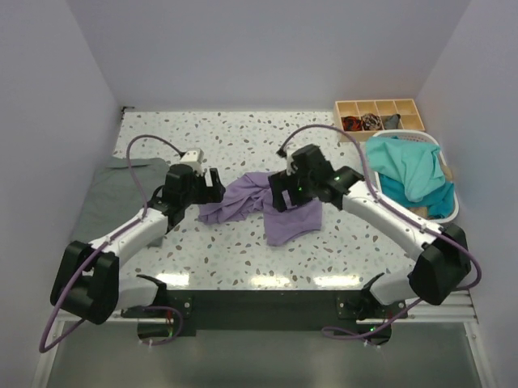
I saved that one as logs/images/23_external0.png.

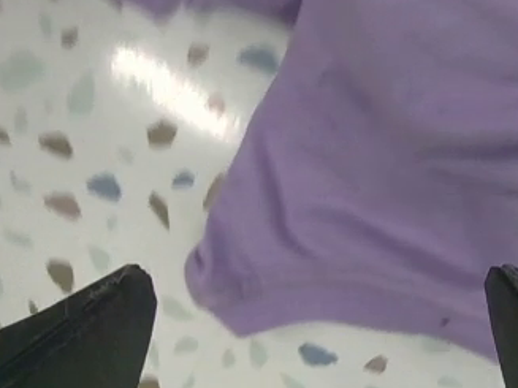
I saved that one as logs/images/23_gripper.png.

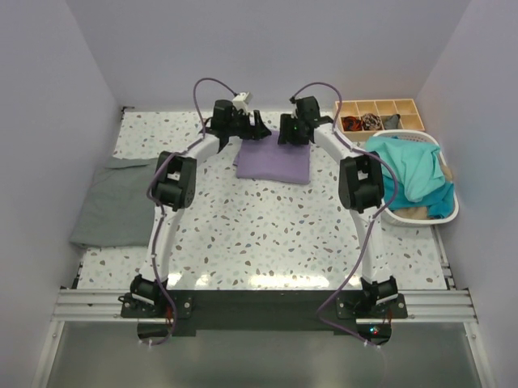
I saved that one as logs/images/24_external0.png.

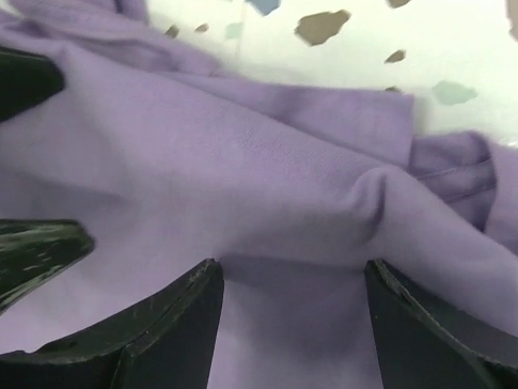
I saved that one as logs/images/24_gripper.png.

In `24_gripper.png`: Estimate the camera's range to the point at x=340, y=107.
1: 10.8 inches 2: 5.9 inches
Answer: 2
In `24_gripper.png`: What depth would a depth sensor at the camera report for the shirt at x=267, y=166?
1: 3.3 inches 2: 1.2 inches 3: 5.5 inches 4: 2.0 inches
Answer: 3
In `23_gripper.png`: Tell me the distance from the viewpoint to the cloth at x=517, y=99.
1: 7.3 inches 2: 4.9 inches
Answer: 1
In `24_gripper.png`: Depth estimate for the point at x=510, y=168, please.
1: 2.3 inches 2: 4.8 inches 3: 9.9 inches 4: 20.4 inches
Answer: 2
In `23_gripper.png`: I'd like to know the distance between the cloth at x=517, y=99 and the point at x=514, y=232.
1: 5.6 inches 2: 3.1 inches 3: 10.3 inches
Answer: 2
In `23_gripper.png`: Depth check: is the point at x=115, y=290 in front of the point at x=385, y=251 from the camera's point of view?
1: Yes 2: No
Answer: 1
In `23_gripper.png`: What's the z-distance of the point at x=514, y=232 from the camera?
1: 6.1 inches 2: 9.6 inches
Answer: 2
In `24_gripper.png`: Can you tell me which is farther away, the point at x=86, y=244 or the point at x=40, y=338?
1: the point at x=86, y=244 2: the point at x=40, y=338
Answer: 2
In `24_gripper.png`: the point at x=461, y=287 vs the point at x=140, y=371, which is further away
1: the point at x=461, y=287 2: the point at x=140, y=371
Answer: 1
